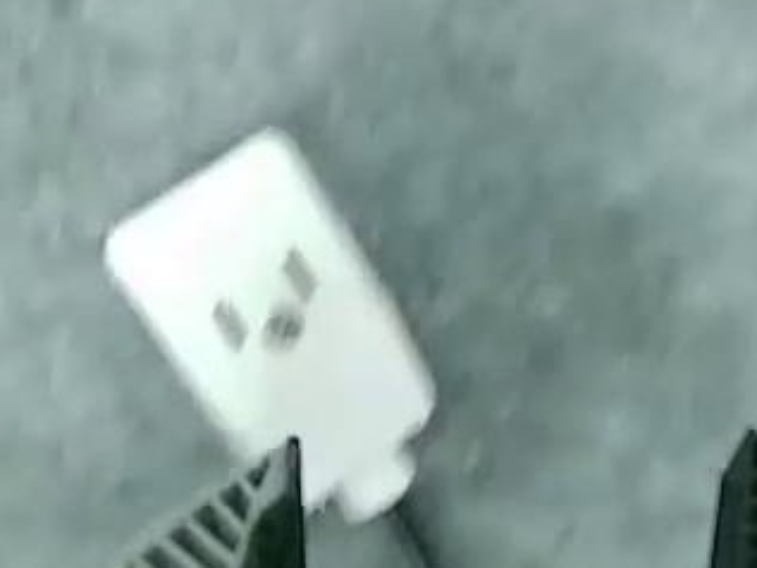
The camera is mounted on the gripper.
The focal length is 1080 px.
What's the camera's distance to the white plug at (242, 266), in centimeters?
Approximately 15.6 cm.
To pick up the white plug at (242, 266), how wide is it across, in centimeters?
Approximately 3.2 cm.
